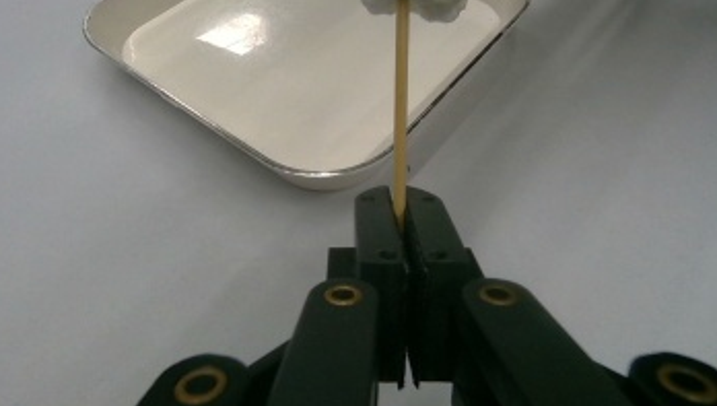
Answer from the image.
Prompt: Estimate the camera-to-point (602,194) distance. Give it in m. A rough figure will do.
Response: approximately 0.15m

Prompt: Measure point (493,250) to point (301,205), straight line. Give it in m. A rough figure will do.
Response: approximately 0.06m

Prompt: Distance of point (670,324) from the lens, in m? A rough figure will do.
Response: approximately 0.13m

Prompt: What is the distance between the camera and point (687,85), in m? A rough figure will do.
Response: approximately 0.18m

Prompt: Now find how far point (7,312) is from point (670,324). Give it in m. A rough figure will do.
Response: approximately 0.19m

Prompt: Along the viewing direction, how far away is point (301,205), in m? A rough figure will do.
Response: approximately 0.15m

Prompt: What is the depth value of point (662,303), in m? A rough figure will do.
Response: approximately 0.13m

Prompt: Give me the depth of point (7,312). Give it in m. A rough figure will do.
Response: approximately 0.13m

